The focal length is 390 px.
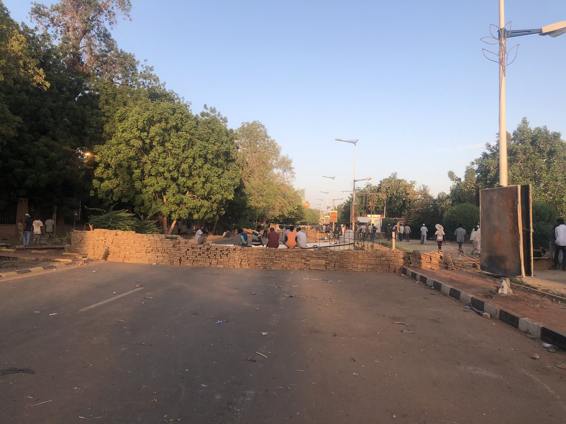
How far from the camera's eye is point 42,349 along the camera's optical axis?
16.2ft

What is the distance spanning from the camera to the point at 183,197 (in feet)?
88.3

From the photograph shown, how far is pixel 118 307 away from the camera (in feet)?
23.9

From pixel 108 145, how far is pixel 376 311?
2343 cm

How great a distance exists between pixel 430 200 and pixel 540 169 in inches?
442

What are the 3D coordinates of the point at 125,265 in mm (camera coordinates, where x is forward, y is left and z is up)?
(14391, 5793, -1948)

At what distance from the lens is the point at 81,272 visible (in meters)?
11.9

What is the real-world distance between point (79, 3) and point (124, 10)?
130 inches

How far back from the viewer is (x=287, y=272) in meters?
13.7

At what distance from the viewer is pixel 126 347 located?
5.05 meters

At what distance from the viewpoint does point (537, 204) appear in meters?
20.8

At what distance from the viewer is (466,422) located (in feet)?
11.1

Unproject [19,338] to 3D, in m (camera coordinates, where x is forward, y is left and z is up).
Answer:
(5.39, 3.63, -1.74)

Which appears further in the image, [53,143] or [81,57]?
[81,57]

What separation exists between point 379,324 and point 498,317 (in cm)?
257

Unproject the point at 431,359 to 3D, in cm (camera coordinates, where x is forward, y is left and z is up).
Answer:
(493, -187, -186)

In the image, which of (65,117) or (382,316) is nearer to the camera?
(382,316)

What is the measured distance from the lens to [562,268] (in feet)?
45.6

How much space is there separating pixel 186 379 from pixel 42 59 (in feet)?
98.8

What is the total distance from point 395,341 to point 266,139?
46334 millimetres

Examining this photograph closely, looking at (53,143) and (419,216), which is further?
(419,216)

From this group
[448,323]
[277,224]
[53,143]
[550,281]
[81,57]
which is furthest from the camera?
[277,224]

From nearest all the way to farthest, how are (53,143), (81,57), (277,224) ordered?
(53,143)
(81,57)
(277,224)
